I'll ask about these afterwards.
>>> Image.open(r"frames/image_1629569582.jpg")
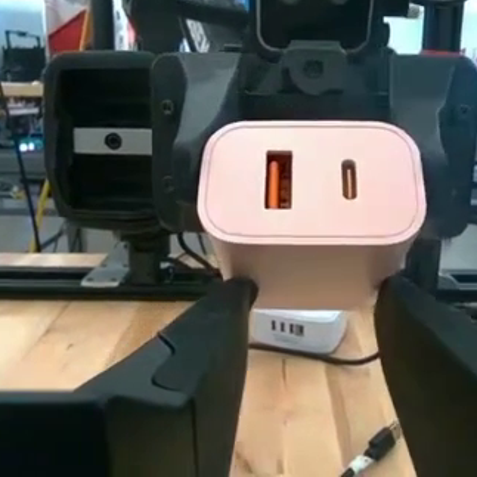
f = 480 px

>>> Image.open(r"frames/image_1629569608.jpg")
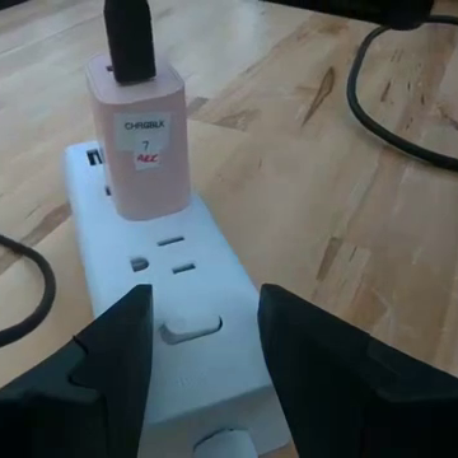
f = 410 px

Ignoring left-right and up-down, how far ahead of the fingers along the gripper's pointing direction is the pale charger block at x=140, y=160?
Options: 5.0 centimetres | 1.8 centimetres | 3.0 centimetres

3.0 centimetres

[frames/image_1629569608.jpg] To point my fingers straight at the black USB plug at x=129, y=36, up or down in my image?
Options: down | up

up

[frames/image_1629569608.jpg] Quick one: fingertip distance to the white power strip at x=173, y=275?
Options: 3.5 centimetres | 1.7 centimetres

1.7 centimetres

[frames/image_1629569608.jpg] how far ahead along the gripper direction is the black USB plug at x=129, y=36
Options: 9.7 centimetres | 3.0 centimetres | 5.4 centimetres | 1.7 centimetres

3.0 centimetres

